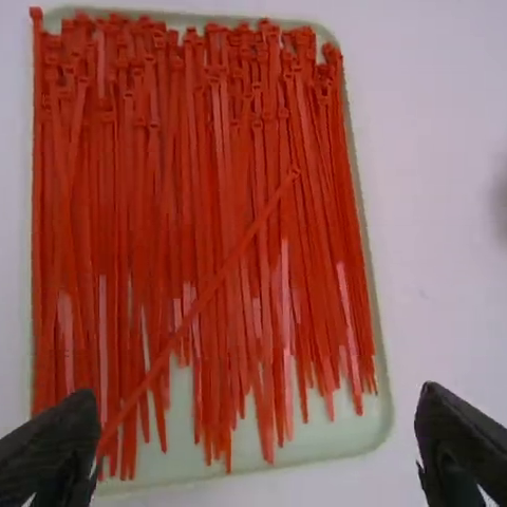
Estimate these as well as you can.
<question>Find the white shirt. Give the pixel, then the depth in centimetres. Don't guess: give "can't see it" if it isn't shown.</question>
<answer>can't see it</answer>
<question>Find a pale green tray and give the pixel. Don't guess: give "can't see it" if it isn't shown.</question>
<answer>(333, 449)</answer>
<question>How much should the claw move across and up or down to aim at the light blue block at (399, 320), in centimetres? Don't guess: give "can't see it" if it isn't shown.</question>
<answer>can't see it</answer>
